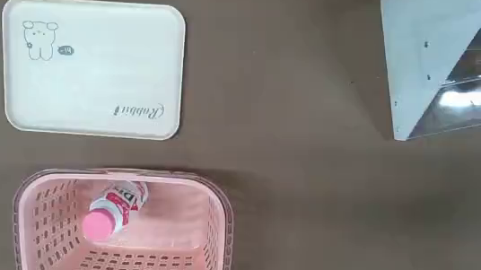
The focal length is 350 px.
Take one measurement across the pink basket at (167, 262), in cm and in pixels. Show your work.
Physical size ≈ 29.9 cm
Opposite edges: (14, 232), (232, 245)
Apparent size = √((232 - 14)² + (245 - 232)²) = 218 px
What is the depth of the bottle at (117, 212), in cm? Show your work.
Physical size ≈ 5.3 cm
Opposite edges: (100, 195), (128, 223)
Apparent size = √((128 - 100)² + (223 - 195)²) = 40 px
Depth = focal length · physical size / apparent size = 350 · 5.3 / 40 = 46.4 cm
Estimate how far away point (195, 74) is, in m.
0.59
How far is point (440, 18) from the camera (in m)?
0.44
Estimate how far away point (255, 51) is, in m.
0.58
